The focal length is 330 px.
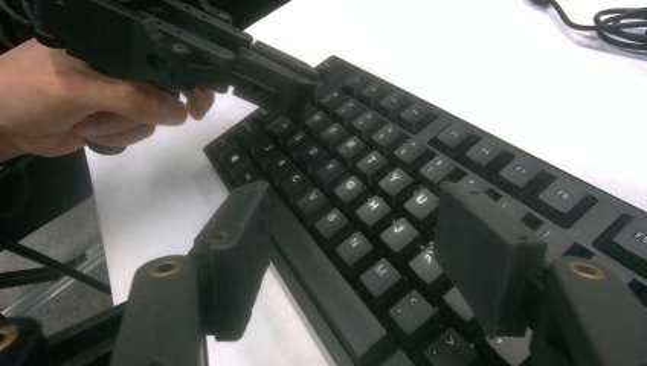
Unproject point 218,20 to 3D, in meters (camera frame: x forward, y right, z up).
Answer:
(0.194, -0.061, 0.096)

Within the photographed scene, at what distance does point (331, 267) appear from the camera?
0.501ft

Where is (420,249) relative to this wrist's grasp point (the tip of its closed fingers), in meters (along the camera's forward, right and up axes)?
(0.033, 0.034, -0.023)

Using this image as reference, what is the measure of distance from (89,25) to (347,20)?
0.254 m

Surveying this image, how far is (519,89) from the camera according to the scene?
0.211m

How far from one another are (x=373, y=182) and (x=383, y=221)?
2.6cm

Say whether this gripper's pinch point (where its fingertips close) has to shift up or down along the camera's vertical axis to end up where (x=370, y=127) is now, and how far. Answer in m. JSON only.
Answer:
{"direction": "up", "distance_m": 0.040}

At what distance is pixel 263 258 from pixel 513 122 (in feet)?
0.578

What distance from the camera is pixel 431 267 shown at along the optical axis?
136mm

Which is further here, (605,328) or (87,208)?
(87,208)

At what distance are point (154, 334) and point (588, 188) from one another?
0.534 ft

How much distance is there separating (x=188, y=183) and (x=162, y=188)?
2.4cm

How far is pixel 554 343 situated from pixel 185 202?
9.00 inches

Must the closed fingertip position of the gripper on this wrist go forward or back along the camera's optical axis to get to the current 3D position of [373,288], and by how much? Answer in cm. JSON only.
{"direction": "forward", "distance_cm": 2.6}

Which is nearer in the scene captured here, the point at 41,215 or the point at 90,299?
the point at 90,299

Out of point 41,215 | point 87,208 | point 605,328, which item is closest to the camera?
point 605,328

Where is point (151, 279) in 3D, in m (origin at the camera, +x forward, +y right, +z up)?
(0.061, -0.032, -0.018)

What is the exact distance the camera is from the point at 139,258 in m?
0.218

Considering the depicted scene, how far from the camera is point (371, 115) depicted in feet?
0.667

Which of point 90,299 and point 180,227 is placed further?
point 90,299

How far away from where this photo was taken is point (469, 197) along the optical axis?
0.088 meters

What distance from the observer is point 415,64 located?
10.19 inches

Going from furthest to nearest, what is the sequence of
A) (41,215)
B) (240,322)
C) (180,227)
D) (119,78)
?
(41,215) > (180,227) > (119,78) > (240,322)

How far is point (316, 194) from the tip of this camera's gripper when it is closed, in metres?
0.069

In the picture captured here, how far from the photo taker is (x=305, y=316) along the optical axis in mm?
147

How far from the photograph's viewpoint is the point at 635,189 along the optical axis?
0.151m

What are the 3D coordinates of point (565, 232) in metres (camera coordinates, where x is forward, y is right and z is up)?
(0.130, 0.096, -0.020)
